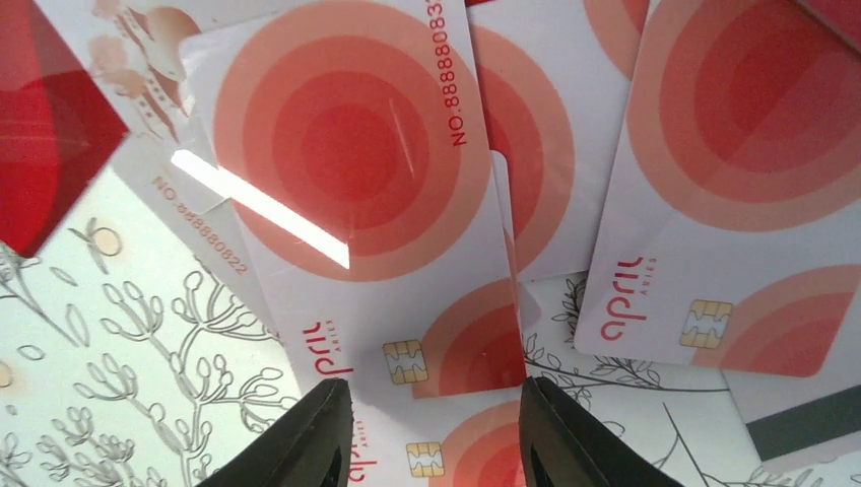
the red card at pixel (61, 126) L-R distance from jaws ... 3.2 inches left
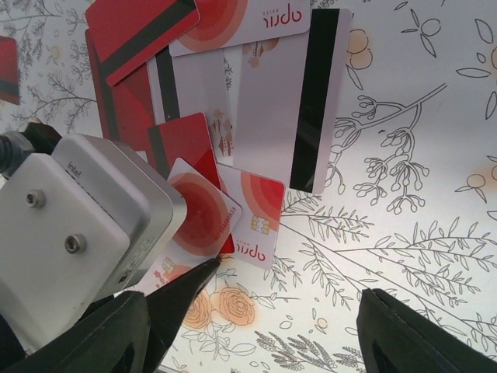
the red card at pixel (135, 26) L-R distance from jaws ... 3.0 inches left
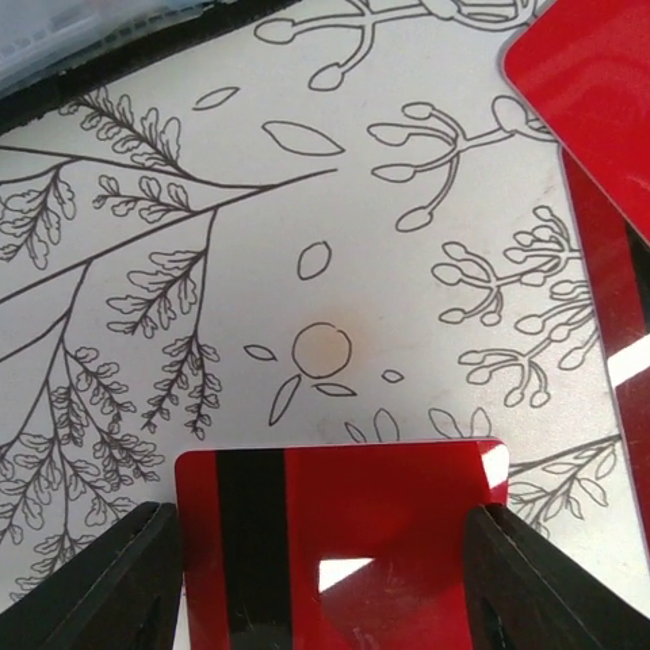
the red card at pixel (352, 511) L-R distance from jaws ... 0.2 inches right
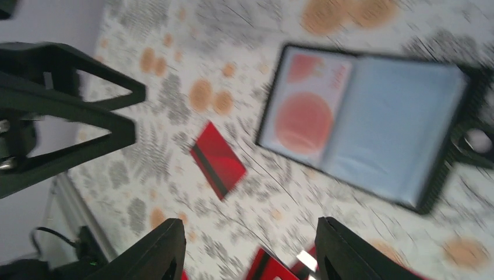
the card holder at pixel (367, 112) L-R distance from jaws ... 3.5 inches right
